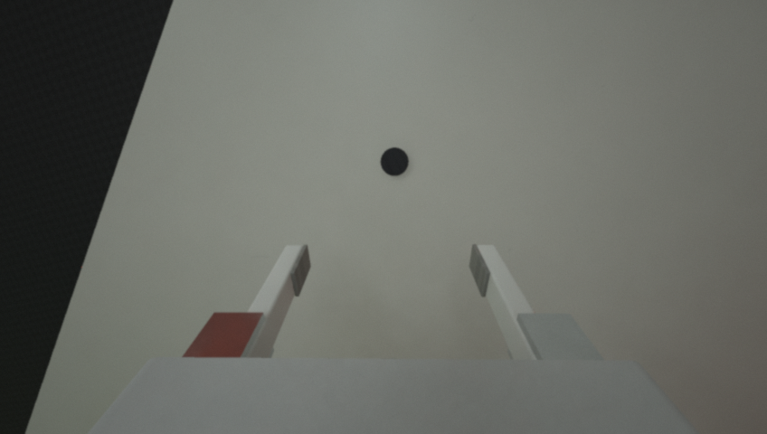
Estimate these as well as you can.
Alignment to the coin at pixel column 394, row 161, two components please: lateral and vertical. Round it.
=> 0.00 metres to the right / 0.04 metres up
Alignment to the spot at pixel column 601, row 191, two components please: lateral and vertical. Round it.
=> 0.16 metres to the right / 0.02 metres up
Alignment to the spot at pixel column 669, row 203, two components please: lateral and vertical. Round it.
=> 0.21 metres to the right / 0.01 metres up
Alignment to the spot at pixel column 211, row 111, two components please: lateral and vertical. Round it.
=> 0.15 metres to the left / 0.07 metres up
